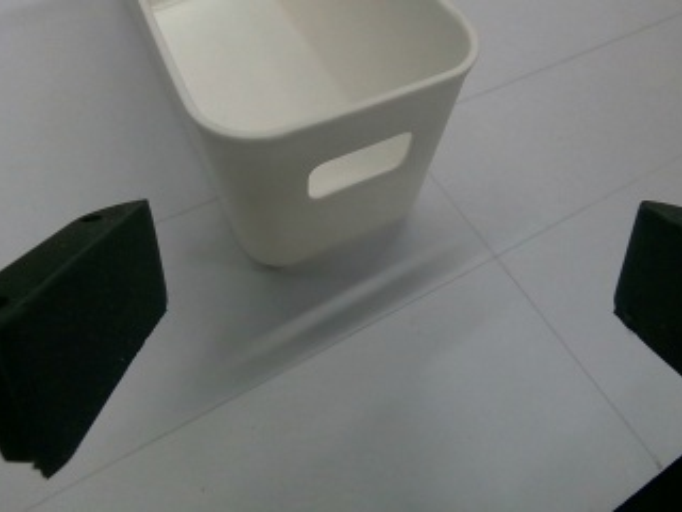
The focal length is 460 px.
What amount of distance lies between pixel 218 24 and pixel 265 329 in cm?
20.4

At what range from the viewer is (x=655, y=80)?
0.283 m

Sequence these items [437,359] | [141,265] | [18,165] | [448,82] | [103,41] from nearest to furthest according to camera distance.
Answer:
[141,265], [448,82], [437,359], [18,165], [103,41]

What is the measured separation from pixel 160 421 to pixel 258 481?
0.147ft

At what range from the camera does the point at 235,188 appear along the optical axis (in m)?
0.156

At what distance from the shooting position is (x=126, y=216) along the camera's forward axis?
8.0 cm

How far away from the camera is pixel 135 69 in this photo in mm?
274

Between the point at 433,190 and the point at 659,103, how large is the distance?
0.535 feet

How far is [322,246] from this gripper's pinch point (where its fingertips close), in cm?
10.0

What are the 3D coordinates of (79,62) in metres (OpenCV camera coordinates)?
(-0.152, -0.113, 0.275)

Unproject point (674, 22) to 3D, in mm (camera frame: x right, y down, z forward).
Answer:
(233, -163, 311)

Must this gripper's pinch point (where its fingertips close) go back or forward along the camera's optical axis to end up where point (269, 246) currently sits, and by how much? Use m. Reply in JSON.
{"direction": "forward", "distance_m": 0.083}

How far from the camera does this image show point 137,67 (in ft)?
0.901

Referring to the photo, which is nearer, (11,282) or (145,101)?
(11,282)

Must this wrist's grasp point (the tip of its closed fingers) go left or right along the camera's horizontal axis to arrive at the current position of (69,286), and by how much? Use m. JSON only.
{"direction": "left", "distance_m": 0.047}

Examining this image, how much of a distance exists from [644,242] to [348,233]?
0.137 m

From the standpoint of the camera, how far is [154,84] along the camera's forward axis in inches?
10.56

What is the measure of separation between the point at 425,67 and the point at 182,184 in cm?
13.1

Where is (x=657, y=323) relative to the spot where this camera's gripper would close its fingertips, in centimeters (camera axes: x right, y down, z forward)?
(4.6, 1.6, -2.9)

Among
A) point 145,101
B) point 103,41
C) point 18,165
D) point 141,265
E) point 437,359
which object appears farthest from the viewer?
point 103,41

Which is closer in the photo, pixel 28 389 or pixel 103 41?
pixel 28 389

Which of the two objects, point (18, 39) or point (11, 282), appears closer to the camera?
point (11, 282)

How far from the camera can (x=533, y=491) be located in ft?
0.566

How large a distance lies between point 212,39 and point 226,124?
7.1cm

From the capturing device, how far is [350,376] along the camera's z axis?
19.2cm

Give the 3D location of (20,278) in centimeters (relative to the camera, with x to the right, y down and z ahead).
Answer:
(-4.3, 0.3, 6.4)

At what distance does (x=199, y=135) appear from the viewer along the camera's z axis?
0.455 feet
